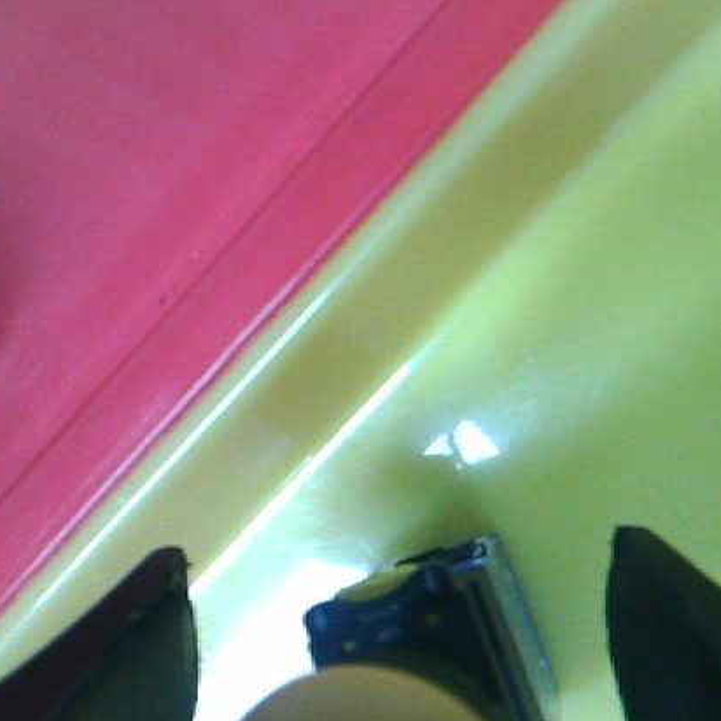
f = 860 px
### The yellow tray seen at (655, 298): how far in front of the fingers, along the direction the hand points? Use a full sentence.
The axial distance from the jaws to the yellow tray seen at (655, 298) is 0.052 meters.

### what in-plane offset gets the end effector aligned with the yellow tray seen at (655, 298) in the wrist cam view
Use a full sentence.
Depth aside, aligning with the yellow tray seen at (655, 298) needs a move of 0.044 meters to the right and 0.028 meters up.

